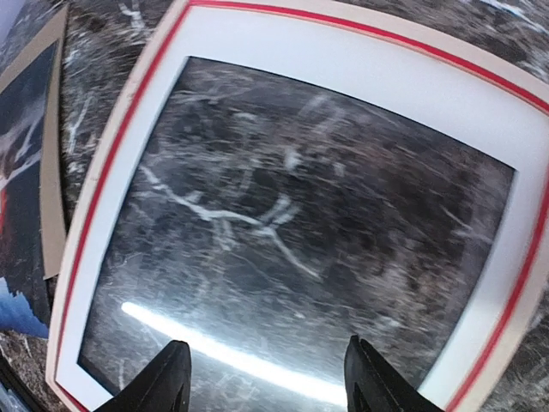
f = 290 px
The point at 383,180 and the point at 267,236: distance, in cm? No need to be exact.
8 cm
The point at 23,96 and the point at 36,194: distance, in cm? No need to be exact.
18 cm
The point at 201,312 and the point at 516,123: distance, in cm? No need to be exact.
26 cm
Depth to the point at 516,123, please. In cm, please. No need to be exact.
14 cm
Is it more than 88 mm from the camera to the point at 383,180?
Yes
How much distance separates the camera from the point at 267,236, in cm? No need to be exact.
19 cm
